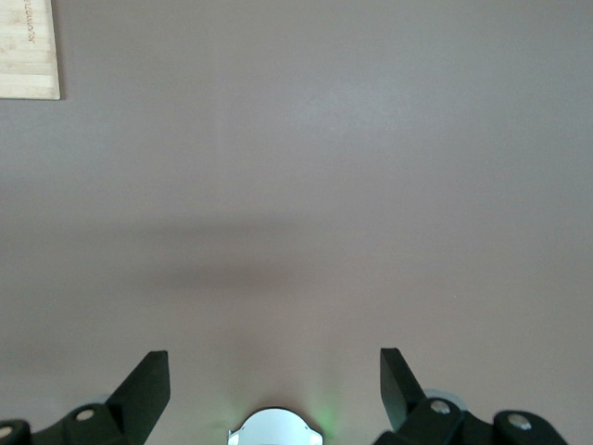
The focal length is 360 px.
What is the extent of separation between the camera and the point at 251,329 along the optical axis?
0.68m

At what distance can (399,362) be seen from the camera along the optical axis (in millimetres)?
134

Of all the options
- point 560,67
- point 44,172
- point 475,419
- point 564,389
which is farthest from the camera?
point 564,389

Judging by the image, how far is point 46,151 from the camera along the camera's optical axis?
619 millimetres

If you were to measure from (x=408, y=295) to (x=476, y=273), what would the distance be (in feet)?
0.42

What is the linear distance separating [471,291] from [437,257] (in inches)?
3.67

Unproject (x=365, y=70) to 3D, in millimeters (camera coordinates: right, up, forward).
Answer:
(109, 251, 586)

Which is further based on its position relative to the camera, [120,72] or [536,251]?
[536,251]

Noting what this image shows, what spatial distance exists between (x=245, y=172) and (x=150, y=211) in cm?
18.4

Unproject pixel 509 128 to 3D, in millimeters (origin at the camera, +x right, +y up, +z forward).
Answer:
(355, 161, 600)

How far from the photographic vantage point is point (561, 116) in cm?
59.5

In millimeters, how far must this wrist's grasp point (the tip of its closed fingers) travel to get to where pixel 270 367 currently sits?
572

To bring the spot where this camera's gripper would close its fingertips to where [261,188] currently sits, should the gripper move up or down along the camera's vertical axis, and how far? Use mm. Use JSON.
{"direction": "up", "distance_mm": 121}

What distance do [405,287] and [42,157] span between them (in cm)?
68.6

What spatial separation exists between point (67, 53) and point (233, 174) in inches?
13.24

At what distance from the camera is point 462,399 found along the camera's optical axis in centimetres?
69.9

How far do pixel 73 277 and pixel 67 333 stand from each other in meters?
0.12

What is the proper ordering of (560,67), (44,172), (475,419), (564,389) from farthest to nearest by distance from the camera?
(564,389) > (44,172) > (560,67) > (475,419)

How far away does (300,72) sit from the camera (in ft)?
1.93

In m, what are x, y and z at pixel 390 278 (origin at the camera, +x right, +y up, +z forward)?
(0.167, -0.100, 0.654)

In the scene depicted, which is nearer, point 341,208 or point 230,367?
point 341,208

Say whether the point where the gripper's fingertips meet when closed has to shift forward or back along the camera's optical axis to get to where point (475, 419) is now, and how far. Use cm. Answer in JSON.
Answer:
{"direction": "back", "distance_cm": 5.9}

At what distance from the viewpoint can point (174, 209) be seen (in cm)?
63.5

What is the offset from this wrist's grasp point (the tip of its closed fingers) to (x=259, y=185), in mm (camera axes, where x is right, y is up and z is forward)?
(-57, 126, 461)

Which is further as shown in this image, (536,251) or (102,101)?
(536,251)

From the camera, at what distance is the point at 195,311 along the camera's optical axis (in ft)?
2.20

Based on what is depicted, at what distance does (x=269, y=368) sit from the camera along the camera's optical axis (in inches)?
27.23
